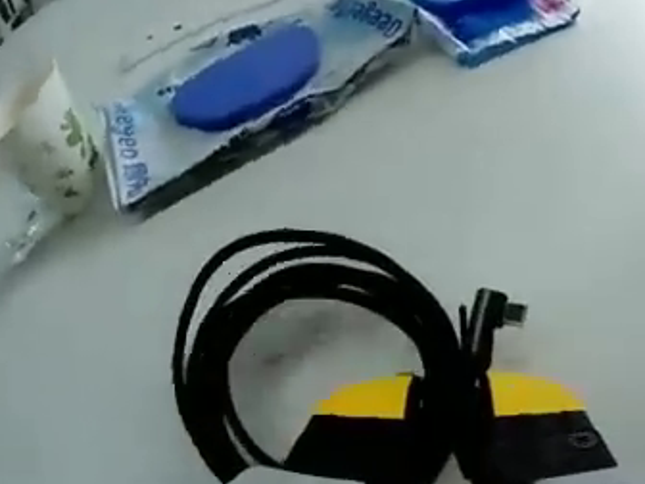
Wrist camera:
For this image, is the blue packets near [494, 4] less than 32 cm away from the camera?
Yes.
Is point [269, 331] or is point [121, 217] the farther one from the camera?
Point [121, 217].
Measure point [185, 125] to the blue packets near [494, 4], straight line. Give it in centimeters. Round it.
23 cm.
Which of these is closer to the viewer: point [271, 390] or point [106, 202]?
Point [271, 390].
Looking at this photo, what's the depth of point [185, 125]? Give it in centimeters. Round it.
24 cm.
